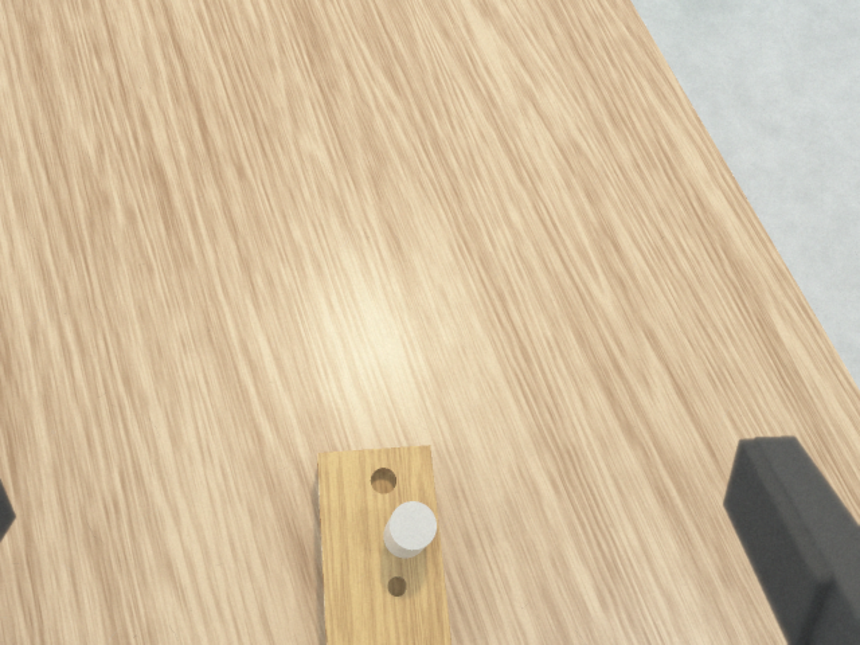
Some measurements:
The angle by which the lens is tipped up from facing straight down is 25 degrees.
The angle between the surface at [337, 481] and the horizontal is 0 degrees.
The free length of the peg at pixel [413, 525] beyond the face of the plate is 3.7 cm.
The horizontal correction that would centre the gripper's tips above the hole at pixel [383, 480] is 7.0 cm.
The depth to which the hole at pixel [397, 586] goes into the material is 0.7 cm.
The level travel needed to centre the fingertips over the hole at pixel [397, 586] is 3.7 cm.
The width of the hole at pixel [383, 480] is 1.5 cm.
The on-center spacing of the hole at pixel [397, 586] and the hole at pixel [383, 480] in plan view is 5.7 cm.
